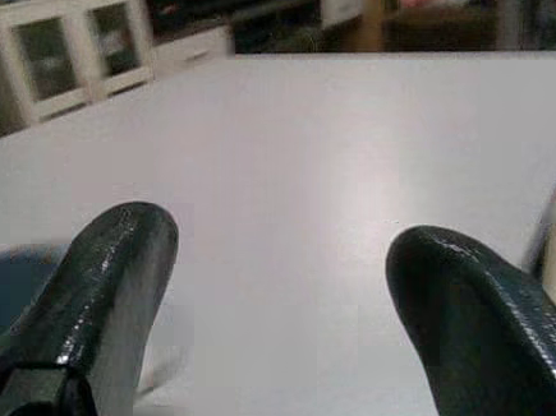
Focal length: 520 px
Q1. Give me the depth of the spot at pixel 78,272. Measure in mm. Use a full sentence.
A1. Looking through the camera, the spot at pixel 78,272 is about 70 millimeters away.

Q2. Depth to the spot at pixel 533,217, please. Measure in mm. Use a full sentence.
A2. Looking through the camera, the spot at pixel 533,217 is about 372 millimeters away.

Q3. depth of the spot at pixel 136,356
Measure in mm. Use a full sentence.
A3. The range from the camera to the spot at pixel 136,356 is 81 millimeters.

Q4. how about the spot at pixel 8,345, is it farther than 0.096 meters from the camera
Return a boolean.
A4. false

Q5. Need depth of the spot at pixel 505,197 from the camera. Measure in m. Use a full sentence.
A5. The spot at pixel 505,197 lies at roughly 0.403 meters from the camera.

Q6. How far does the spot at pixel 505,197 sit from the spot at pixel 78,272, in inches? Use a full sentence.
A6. The 3D distance between the spot at pixel 78,272 and the spot at pixel 505,197 comes to 15.2 inches.

